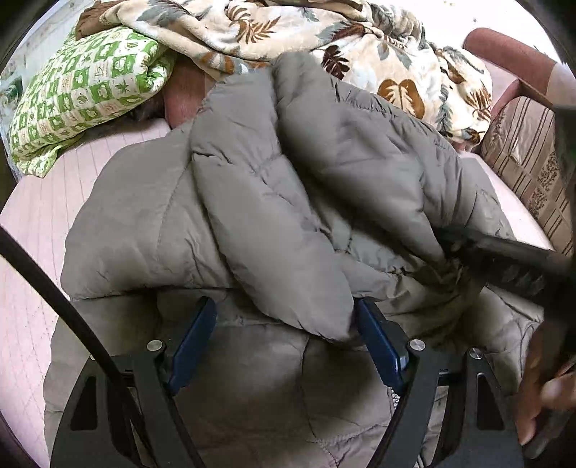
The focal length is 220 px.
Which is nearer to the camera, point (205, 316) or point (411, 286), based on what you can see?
point (205, 316)

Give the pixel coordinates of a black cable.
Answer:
(54, 288)

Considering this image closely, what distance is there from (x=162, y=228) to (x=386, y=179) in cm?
12.1

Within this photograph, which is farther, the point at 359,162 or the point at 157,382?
the point at 359,162

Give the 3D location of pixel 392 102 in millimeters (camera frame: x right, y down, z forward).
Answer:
(205, -270, 337)

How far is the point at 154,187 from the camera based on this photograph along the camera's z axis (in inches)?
4.95

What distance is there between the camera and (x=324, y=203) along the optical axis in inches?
4.64

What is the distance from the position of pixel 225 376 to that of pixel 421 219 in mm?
134

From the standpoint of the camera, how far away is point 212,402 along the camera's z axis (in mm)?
88

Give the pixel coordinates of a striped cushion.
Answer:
(529, 151)

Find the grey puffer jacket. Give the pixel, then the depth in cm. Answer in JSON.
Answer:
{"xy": [252, 202], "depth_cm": 10.2}

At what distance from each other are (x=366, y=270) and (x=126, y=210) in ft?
0.490

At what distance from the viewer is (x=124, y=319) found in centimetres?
10.8

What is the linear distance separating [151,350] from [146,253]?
5.6 cm

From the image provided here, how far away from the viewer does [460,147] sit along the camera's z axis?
0.437 meters

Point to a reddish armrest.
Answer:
[504, 43]

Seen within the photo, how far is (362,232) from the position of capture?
116mm

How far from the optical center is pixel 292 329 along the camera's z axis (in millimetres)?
122

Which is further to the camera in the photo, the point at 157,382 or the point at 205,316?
the point at 205,316

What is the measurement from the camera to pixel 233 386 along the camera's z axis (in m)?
0.096

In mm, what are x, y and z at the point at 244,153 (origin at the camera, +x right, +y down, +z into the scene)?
(-22, -46, 110)
